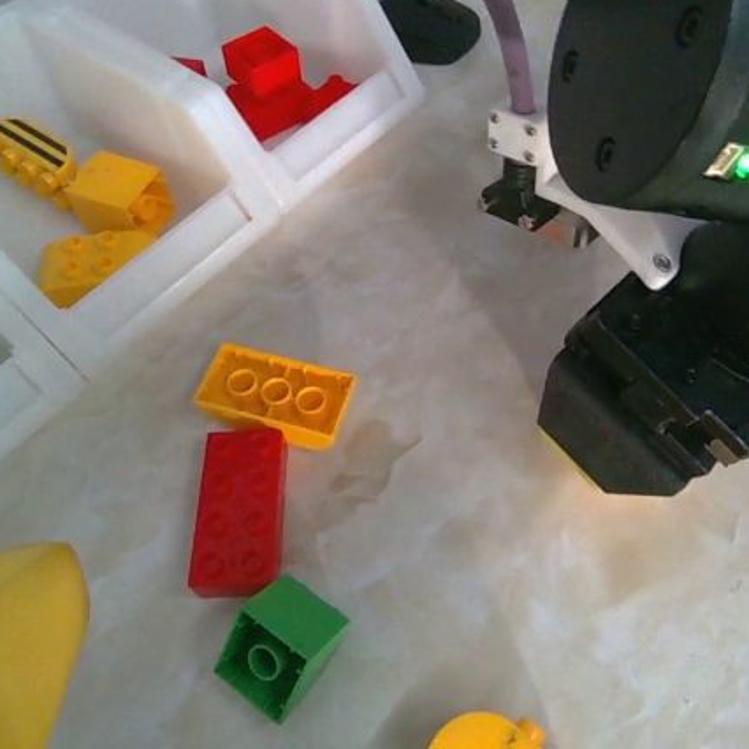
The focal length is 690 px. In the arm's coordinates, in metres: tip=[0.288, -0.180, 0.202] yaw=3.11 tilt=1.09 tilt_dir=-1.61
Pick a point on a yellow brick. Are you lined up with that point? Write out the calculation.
Yellow brick: pixel (276, 394)
Spot straight below the gripper: (415, 741)
Gap right in the image ~ -0.063 m
Gap up in the image ~ 0.132 m
Image right, in the arm's axes = (cos(yaw), sin(yaw)) = (cos(3.11), sin(3.11)) = (-1.000, 0.032)
Image up, in the arm's axes = (-sin(yaw), cos(yaw)) = (-0.032, -1.000)
Move = gap right * image right + gap up * image up = -0.063 * (-1.000, 0.032) + 0.132 * (-0.032, -1.000) = (0.059, -0.134) m
Target = tip + move = (0.288, -0.180) + (0.059, -0.134) = (0.347, -0.314) m
Length of the move = sqrt(0.059**2 + (-0.134)**2) = 0.146 m
Lined up (within 0.02 m)? 0.146 >= 0.02, so no
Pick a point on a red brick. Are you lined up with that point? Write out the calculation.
Red brick: pixel (239, 510)
Spot straight below the gripper: (415, 741)
Gap right in the image ~ -0.070 m
Gap up in the image ~ 0.077 m
Image right, in the arm's axes = (cos(yaw), sin(yaw)) = (cos(3.11), sin(3.11)) = (-1.000, 0.032)
Image up, in the arm's axes = (-sin(yaw), cos(yaw)) = (-0.032, -1.000)
Move = gap right * image right + gap up * image up = -0.070 * (-1.000, 0.032) + 0.077 * (-0.032, -1.000) = (0.068, -0.079) m
Target = tip + move = (0.288, -0.180) + (0.068, -0.079) = (0.356, -0.259) m
Length of the move = sqrt(0.068**2 + (-0.079)**2) = 0.104 m
Lined up (within 0.02 m)? 0.104 >= 0.02, so no
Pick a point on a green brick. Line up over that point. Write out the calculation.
Green brick: pixel (280, 649)
Spot straight below the gripper: (415, 741)
Gap right in the image ~ -0.048 m
Gap up in the image ~ 0.026 m
Image right, in the arm's axes = (cos(yaw), sin(yaw)) = (cos(3.11), sin(3.11)) = (-1.000, 0.032)
Image up, in the arm's axes = (-sin(yaw), cos(yaw)) = (-0.032, -1.000)
Move = gap right * image right + gap up * image up = -0.048 * (-1.000, 0.032) + 0.026 * (-0.032, -1.000) = (0.047, -0.028) m
Target = tip + move = (0.288, -0.180) + (0.047, -0.028) = (0.335, -0.208) m
Length of the move = sqrt(0.047**2 + (-0.028)**2) = 0.055 m
Already lined up (within 0.02 m)? 0.055 >= 0.02, so no
